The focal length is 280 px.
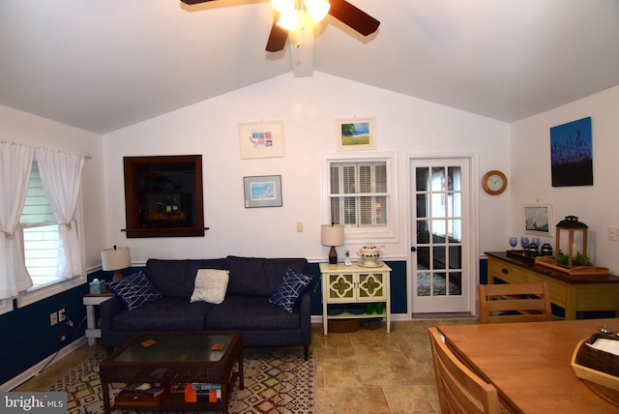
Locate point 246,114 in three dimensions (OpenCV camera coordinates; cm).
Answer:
(-79, -115, 343)

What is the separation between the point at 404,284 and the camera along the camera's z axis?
344 cm

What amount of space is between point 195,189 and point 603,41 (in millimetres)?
3876

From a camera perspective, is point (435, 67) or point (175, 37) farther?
point (435, 67)

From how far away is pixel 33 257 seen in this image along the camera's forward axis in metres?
2.66

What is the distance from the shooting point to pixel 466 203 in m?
3.49

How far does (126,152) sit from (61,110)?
33.6 inches

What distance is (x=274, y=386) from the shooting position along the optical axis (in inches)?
88.7

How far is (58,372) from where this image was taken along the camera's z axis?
2500 millimetres

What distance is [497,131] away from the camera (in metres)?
3.39

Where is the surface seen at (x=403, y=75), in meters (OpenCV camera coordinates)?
(1.02, -1.41, 2.97)

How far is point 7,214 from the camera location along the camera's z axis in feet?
7.41

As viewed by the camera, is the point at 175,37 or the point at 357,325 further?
the point at 357,325

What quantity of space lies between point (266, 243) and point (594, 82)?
11.4 feet

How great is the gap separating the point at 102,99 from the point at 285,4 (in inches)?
91.9

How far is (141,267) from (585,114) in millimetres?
5034

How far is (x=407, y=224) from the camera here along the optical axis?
3.42 metres

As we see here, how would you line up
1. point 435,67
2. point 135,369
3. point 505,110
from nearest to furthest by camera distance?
point 135,369, point 435,67, point 505,110

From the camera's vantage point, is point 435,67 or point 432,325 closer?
point 435,67

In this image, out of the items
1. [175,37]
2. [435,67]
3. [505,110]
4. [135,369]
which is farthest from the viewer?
[505,110]

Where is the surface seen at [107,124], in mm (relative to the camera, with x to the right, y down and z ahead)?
(-2390, -980, 3260)

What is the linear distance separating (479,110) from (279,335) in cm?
337

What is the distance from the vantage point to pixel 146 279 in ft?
10.1
